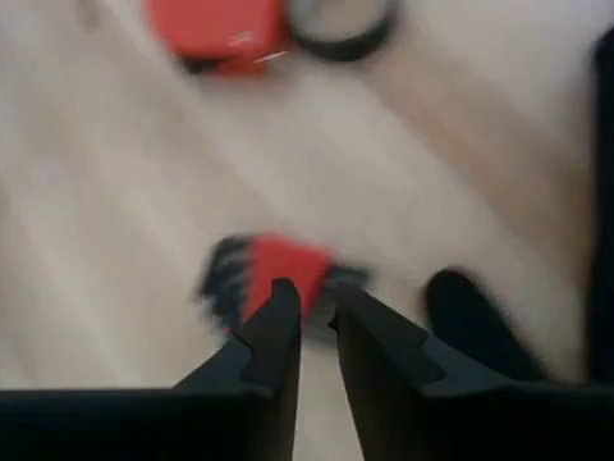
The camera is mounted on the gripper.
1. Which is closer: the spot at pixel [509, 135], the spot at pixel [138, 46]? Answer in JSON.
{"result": "spot at pixel [509, 135]"}
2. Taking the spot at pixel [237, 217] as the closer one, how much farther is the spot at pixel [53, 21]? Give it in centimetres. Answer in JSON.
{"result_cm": 3.5}
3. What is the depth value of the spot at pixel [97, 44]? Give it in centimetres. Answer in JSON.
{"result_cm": 18.9}
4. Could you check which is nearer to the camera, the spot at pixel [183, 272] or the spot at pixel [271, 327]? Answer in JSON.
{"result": "spot at pixel [271, 327]"}
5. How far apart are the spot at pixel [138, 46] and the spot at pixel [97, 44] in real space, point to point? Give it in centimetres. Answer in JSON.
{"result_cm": 2.3}
